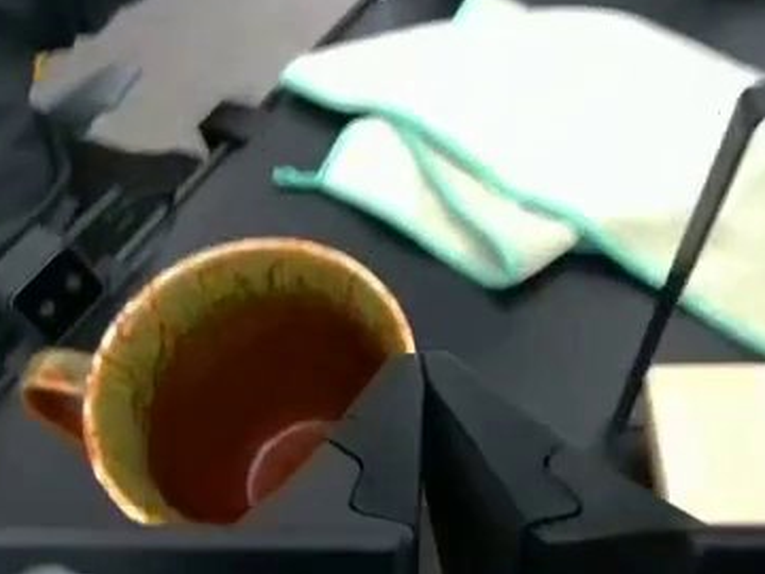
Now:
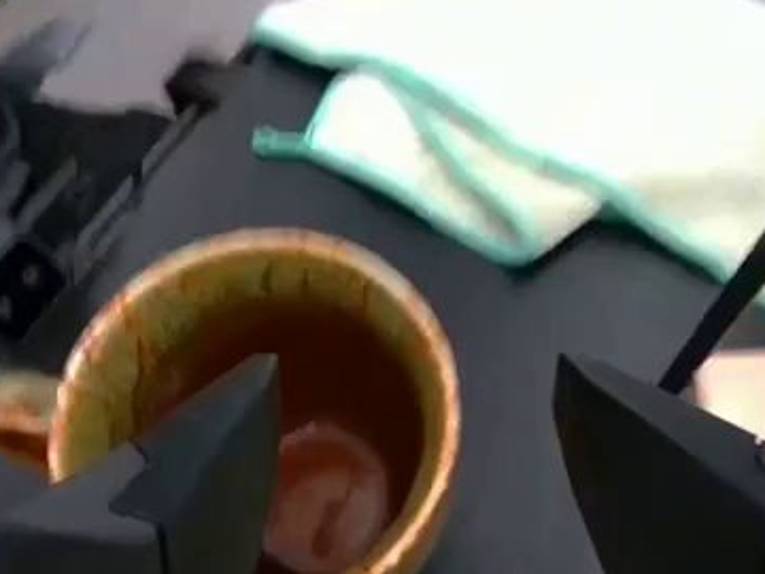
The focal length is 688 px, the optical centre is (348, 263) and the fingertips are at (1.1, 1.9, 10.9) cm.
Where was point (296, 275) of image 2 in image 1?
[294, 271]
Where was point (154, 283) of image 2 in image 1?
[177, 272]
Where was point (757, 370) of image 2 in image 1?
[692, 380]
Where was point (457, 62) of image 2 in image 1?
[457, 111]
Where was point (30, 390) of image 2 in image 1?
[69, 361]
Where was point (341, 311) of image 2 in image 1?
[331, 306]
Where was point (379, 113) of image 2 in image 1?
[386, 153]
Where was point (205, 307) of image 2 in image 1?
[218, 296]
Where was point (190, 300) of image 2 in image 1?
[206, 290]
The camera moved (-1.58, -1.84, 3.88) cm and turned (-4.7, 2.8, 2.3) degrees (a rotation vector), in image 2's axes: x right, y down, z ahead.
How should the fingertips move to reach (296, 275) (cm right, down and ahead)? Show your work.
Match in image 1: (294, 271)
Lens distortion: small
Corrected for the turn = (294, 271) rotated by (4.7, -2.8, -2.3) degrees = (259, 217)
Parallax in y = 217 - 275 = -58 px
Pixels from centre = 217 - 263 = -46 px
Depth = (focal length * move down - pixels from centre * move ahead) / parallax = (688 * (-1.84) - (-46) * 3.88) / (-58) = (-1265.92 - (-178.48)) / (-58) = -1087.44 / (-58) = 18.7 cm
Right of the camera = (x - centre x) * depth / focal length = (296 - 348) * 18.7 / 688 = -1.4 cm
Down from the camera = (y - centre y) * depth / focal length = (275 - 263) * 18.7 / 688 = 0.3 cm
From the fingertips = (right, down, depth) - fingertips = (-1.4, 0.3, 18.7) - (1.1, 1.9, 10.9) = (-2.5, -1.6, 7.8) cm
If I closed now, would that point be between the fingertips? no
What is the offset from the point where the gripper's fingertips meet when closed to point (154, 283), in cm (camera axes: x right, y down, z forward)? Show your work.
Match in image 1: (177, 272)
Lens distortion: small
Corrected for the turn = (177, 272) rotated by (4.7, -2.8, -2.3) degrees = (140, 223)
Parallax in y = 223 - 283 = -60 px
Pixels from centre = 223 - 263 = -40 px
Depth = (focal length * move down - pixels from centre * move ahead) / parallax = (688 * (-1.84) - (-40) * 3.88) / (-60) = (-1265.92 - (-155.2)) / (-60) = -1110.72 / (-60) = 18.5 cm
Right of the camera = (x - centre x) * depth / focal length = (154 - 348) * 18.5 / 688 = -5.2 cm
Down from the camera = (y - centre y) * depth / focal length = (283 - 263) * 18.5 / 688 = 0.5 cm
From the fingertips = (right, down, depth) - fingertips = (-5.2, 0.5, 18.5) - (1.1, 1.9, 10.9) = (-6.3, -1.4, 7.6) cm
If I closed now, would that point be between the fingertips? no
